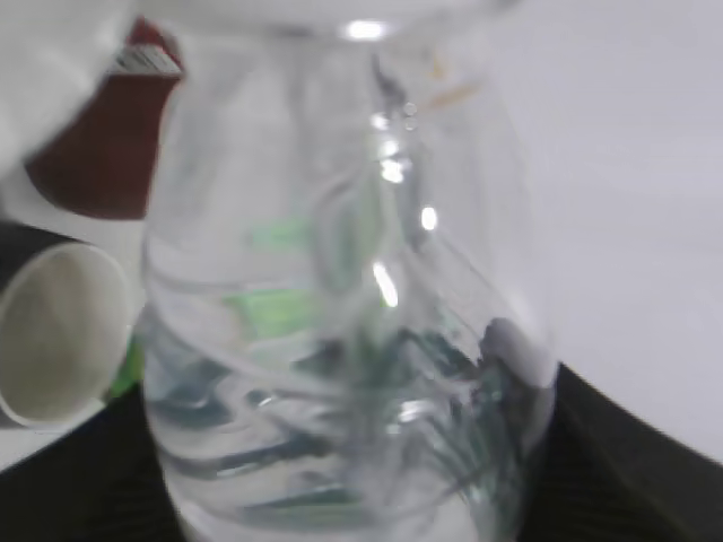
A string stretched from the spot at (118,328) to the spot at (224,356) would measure 6in.
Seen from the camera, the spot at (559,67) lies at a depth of 15in.
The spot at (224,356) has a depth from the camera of 4in.
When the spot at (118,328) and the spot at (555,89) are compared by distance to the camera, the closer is the spot at (118,328).
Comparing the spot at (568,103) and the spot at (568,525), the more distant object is the spot at (568,103).
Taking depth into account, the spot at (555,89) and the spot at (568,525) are 14in apart.
